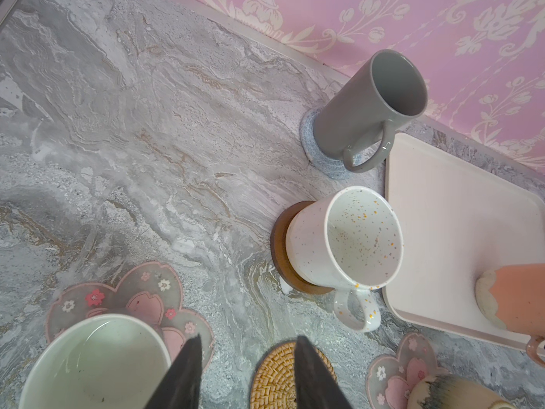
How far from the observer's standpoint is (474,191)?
1.636 feet

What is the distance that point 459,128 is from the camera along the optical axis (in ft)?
1.74

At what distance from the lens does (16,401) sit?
0.20 meters

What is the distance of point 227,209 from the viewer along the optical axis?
312 mm

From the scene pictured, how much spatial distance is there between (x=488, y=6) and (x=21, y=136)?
561mm

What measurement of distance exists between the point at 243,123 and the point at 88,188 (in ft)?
0.65

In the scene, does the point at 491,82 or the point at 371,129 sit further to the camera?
the point at 491,82

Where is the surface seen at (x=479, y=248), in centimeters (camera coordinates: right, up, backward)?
(33.7, -6.7, -46.7)

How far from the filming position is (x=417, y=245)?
41.5cm

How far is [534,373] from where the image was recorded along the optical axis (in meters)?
0.45

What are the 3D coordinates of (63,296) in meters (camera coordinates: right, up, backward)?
(-0.195, -0.079, -0.226)

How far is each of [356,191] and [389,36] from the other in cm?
27.6

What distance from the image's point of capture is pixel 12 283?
0.21 meters

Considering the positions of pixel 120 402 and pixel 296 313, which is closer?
pixel 120 402

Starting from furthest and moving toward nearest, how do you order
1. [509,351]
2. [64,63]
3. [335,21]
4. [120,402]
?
[509,351] > [335,21] > [64,63] > [120,402]

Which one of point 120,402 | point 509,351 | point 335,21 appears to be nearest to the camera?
point 120,402

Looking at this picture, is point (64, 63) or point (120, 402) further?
point (64, 63)

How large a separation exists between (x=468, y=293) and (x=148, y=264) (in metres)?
0.46

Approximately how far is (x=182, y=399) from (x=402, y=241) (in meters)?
0.25

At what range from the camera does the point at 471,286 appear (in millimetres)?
438

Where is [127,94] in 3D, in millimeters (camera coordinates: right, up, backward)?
(-174, 123, -295)

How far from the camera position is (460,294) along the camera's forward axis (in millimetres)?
426

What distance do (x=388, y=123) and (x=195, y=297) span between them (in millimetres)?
269
